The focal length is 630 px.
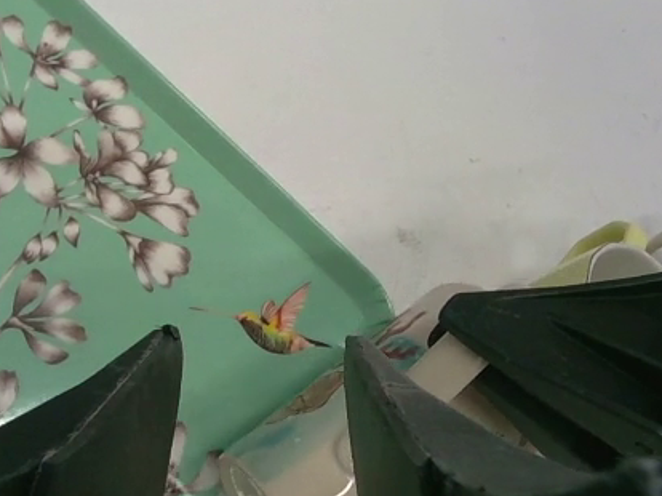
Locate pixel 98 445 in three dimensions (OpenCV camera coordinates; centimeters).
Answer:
(-3.3, 2.8, 8.5)

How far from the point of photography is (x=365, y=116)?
44.2cm

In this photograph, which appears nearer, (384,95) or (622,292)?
(622,292)

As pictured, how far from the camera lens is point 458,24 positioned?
1.751 feet

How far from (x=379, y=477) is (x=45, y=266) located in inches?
9.58

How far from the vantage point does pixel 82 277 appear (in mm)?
296

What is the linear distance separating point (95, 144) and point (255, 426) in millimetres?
169

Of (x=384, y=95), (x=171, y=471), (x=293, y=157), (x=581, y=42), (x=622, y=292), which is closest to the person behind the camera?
(x=622, y=292)

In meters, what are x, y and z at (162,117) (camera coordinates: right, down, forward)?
(-0.095, -0.074, 0.351)

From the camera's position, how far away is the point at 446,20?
52.9cm

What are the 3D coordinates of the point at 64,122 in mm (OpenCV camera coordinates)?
(-139, -66, 320)

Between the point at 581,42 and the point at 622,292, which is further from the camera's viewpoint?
the point at 581,42

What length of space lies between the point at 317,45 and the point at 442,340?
283 millimetres

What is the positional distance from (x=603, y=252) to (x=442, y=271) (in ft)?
0.373

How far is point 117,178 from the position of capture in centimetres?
32.4

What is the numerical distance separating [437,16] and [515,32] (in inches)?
3.55

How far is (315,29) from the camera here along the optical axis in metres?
0.446

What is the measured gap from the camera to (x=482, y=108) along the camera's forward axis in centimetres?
51.1

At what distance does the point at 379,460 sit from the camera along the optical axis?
9.4 cm

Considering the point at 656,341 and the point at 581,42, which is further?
the point at 581,42

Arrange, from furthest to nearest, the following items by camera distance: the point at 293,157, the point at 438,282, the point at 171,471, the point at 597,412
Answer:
the point at 438,282 → the point at 293,157 → the point at 171,471 → the point at 597,412

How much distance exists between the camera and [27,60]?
32.1cm

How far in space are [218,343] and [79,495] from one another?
0.247m
